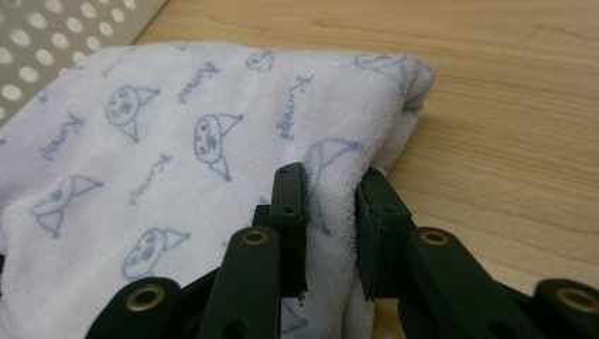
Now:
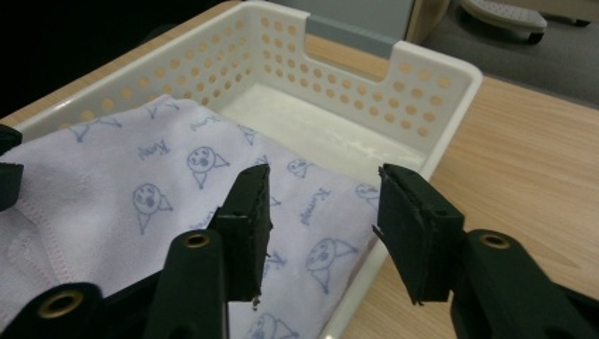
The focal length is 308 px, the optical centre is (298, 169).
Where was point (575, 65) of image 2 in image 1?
out of view
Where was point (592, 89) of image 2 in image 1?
out of view
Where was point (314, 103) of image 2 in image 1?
out of view
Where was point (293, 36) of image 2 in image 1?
out of view
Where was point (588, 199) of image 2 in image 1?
out of view
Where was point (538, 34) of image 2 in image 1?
out of view
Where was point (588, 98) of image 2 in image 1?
out of view
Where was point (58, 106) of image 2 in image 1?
out of view
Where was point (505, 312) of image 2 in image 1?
on the gripper
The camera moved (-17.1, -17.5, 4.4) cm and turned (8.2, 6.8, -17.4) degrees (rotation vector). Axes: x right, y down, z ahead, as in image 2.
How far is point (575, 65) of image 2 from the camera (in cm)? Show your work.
Match in image 1: out of view, so can't triangulate
Estimated depth ≈ 130.8 cm
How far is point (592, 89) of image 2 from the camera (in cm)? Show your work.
Match in image 1: out of view, so can't triangulate
Estimated depth ≈ 121.0 cm
